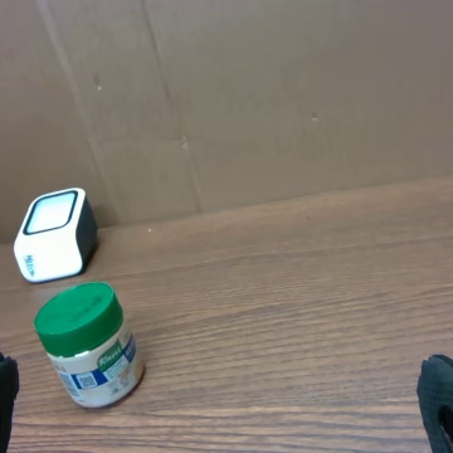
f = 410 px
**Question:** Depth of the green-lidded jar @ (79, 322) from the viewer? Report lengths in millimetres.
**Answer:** 306 mm

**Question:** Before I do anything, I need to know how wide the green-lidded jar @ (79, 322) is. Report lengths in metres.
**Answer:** 0.062 m

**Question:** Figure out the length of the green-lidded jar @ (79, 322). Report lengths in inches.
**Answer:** 4.0 in

